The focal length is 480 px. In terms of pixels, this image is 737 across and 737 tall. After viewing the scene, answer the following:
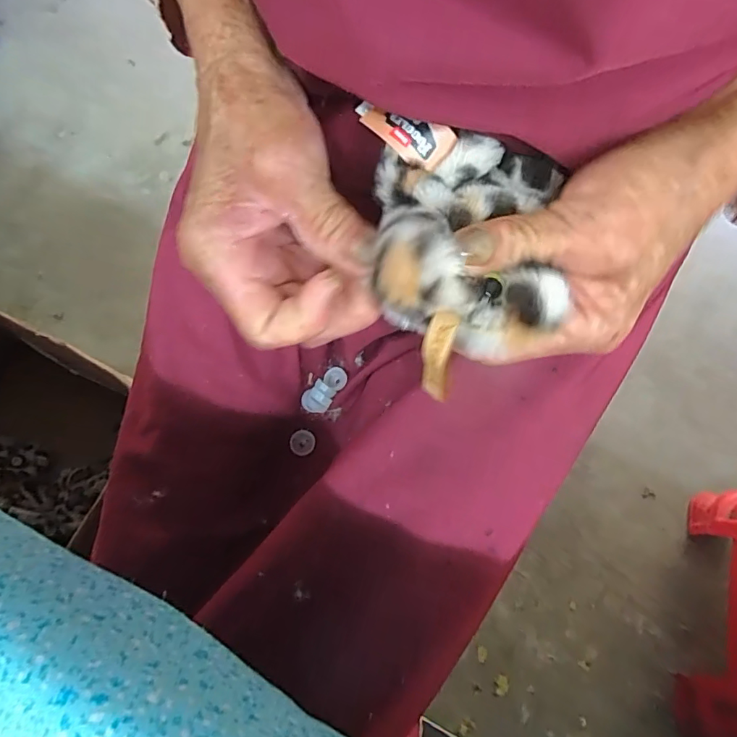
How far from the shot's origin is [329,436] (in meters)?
0.33

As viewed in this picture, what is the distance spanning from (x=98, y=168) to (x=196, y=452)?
1.11 m

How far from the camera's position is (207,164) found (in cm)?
18.5

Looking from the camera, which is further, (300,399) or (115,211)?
(115,211)

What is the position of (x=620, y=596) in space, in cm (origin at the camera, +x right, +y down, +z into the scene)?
(42.6, 38.5, 80.6)

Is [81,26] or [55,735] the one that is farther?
[81,26]

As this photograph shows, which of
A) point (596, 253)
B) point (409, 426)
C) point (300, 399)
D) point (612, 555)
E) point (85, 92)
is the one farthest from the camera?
point (85, 92)

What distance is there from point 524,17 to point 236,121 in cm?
10.6

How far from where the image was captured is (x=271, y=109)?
0.18m

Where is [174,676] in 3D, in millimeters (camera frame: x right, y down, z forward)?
(-47, 75, 117)

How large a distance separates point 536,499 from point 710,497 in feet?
2.58

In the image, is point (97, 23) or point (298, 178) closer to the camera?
point (298, 178)

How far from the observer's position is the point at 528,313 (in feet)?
0.56

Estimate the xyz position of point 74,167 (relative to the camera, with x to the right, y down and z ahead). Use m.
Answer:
(-0.682, -0.467, 1.111)

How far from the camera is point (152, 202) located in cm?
109.5

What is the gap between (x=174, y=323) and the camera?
0.30 meters

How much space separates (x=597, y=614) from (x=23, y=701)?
89.6 cm

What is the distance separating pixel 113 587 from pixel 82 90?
56.98 inches

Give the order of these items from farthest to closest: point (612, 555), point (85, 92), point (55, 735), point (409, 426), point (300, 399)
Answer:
point (85, 92)
point (612, 555)
point (300, 399)
point (409, 426)
point (55, 735)

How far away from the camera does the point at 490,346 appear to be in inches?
6.91

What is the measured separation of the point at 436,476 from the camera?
0.819 ft

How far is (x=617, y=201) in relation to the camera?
0.540 ft

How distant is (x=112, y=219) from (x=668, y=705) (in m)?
1.40
